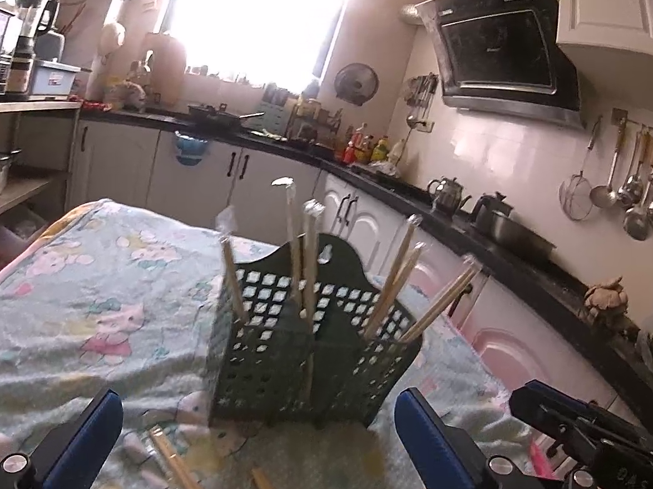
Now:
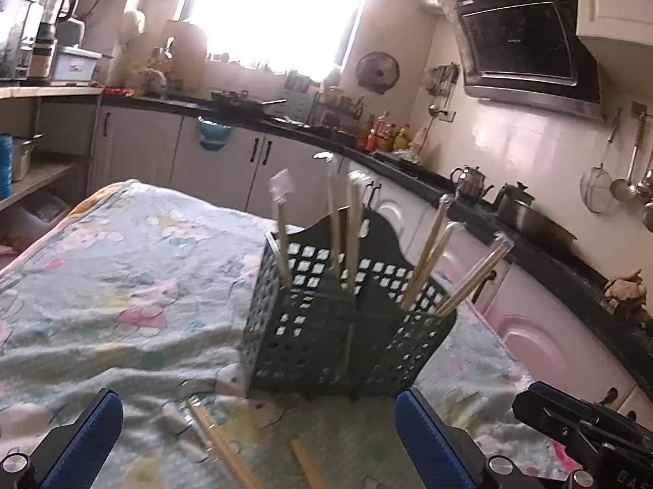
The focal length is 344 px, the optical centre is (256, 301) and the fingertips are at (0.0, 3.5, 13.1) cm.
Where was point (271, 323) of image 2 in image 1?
[228, 355]
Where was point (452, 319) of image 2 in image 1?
[418, 344]
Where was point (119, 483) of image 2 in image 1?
out of view
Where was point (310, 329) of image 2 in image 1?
[269, 359]
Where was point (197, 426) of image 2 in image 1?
[158, 456]
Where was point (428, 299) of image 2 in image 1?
[394, 323]
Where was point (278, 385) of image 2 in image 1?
[239, 414]
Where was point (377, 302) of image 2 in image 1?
[340, 329]
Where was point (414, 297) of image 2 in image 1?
[380, 321]
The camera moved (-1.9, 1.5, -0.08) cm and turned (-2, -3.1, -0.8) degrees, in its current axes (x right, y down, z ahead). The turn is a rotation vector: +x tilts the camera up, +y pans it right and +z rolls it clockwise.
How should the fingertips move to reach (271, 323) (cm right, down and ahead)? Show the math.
Same point in image 1: (228, 355)
Lens distortion: small
Corrected for the turn = (228, 355) rotated by (2, 3.1, 0.8) degrees = (246, 342)
Parallax in x = 246 - 271 = -25 px
Pixels from centre = 246 - 256 = -10 px
Depth = (focal length × move right - pixels from centre × move ahead) / parallax = (344 × (-1.9) - (-10) × (-0.08)) / (-25) = (-653.6 - 0.8) / (-25) = -654.4 / (-25) = 26.2 cm
Right of the camera = (x - centre x) × depth / focal length = (271 - 256) × 26.2 / 344 = 1.1 cm
Down from the camera = (y - centre y) × depth / focal length = (323 - 301) × 26.2 / 344 = 1.7 cm
From the fingertips = (right, down, depth) - fingertips = (1.1, 1.7, 26.2) - (0.0, 3.5, 13.1) = (1.1, -1.8, 13.1) cm
Is that point where the fingertips would close? no
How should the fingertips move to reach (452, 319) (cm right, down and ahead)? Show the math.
Same point in image 1: (418, 344)
Lens distortion: too large to triangulate
Depth by eye ≈ 27.7 cm
Right of the camera ≈ 17.9 cm
Down from the camera ≈ 1.7 cm
From the fingertips = (right, down, depth) - fingertips = (17.9, 1.7, 27.7) - (0.0, 3.5, 13.1) = (17.9, -1.8, 14.6) cm
Is that point where the fingertips would close? no
